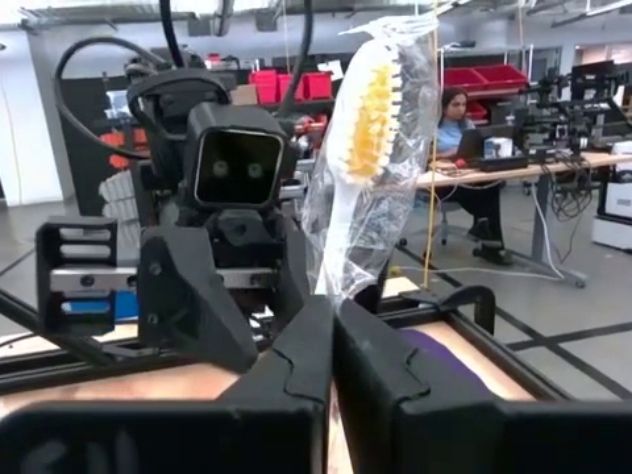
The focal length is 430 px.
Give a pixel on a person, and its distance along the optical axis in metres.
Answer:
(454, 112), 3.096 metres

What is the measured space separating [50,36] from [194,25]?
1610mm

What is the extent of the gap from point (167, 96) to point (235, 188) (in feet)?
0.275

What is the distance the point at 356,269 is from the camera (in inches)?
3.82

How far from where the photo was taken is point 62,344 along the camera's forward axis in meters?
0.530

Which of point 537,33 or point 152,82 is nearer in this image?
point 152,82

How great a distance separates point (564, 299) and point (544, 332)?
455 millimetres

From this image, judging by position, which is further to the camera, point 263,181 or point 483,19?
point 483,19

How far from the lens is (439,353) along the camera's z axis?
0.574 m

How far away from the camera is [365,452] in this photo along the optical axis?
0.242 ft

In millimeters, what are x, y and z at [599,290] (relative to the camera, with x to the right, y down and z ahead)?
(1677, 318, 2625)

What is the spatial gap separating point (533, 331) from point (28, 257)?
3.787 metres

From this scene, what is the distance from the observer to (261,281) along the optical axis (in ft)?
0.735

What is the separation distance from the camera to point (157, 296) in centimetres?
19.1

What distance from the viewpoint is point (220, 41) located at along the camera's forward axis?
461.2cm

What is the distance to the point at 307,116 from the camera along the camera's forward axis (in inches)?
82.16

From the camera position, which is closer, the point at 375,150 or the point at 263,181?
the point at 375,150

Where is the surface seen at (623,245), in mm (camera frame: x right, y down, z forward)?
(2208, 63, 3201)

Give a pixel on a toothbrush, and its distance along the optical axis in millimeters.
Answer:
[369,119], 97 millimeters
